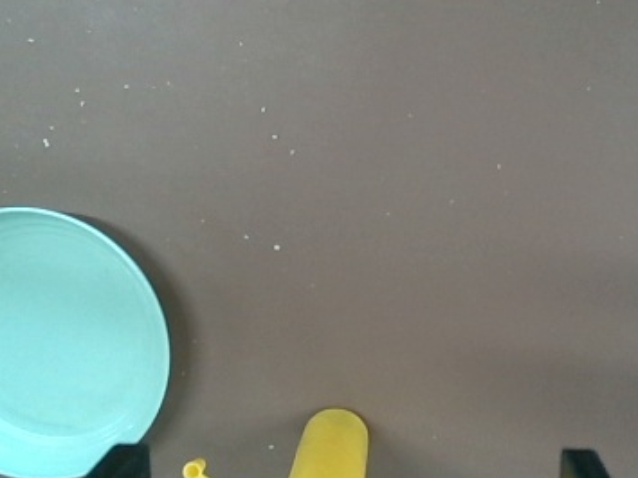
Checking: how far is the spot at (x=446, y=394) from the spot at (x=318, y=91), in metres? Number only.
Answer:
0.231
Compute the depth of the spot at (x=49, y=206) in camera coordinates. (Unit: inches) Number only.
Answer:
20.7
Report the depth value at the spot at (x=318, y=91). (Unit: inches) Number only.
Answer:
18.7
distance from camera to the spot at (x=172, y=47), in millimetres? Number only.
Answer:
489
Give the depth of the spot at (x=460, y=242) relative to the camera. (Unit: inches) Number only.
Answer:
18.7
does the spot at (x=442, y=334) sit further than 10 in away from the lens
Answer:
yes
